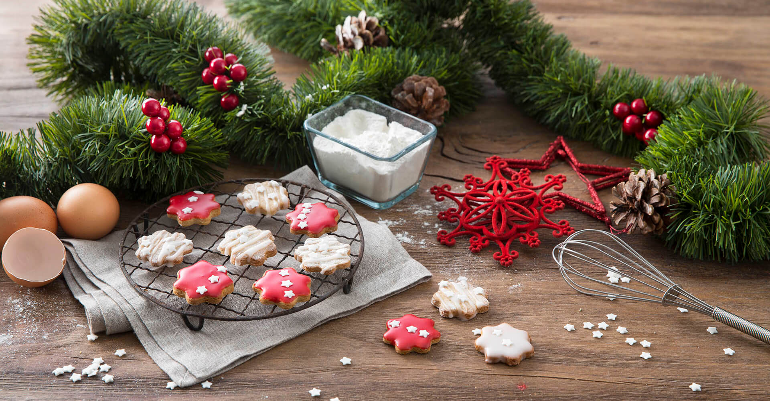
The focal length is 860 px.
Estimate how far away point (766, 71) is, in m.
1.058
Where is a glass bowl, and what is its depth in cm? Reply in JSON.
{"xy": [364, 164], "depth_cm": 80.4}
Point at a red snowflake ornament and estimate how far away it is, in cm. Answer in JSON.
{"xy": [501, 211], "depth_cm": 81.3}
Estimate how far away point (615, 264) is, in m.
0.771
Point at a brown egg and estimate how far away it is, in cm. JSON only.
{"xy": [88, 211], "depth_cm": 75.2}
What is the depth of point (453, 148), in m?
0.928
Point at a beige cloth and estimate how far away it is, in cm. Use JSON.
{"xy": [224, 335], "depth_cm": 69.1}
